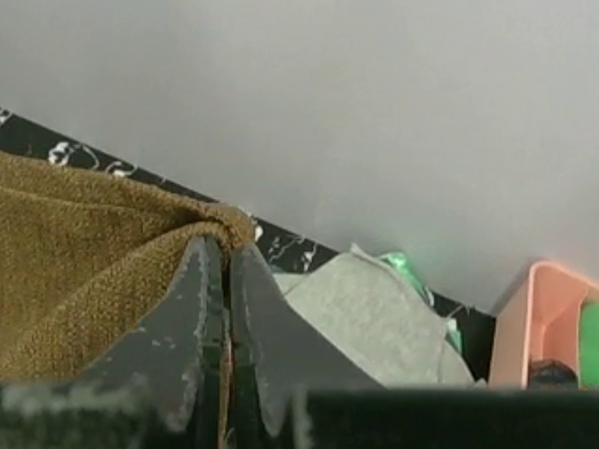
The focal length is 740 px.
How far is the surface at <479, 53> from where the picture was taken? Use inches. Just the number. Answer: 24.3
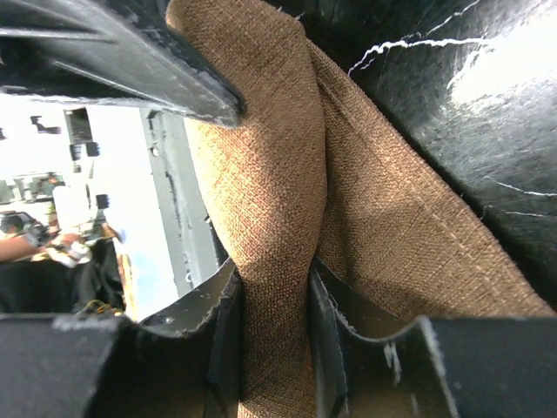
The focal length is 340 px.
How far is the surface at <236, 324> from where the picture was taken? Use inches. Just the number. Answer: 3.8
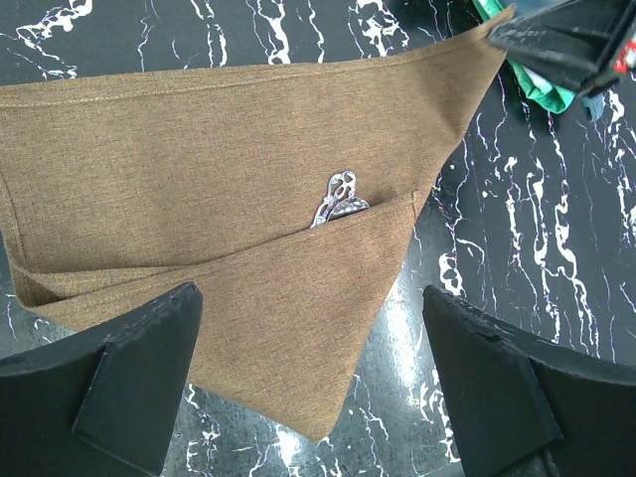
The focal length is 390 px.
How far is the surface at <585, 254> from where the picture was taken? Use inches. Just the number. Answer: 18.1
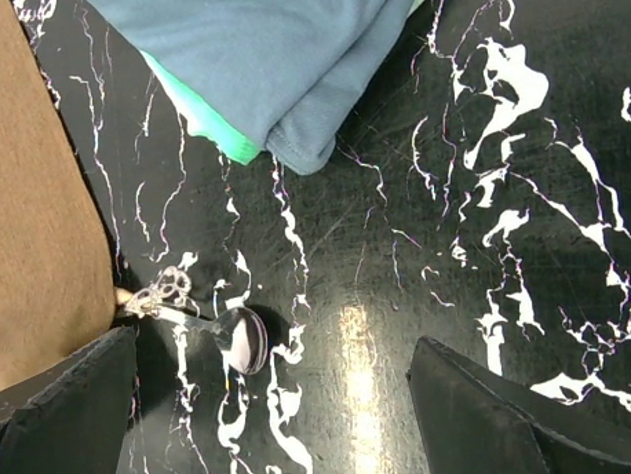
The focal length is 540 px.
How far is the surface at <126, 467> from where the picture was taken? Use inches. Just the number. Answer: 14.2
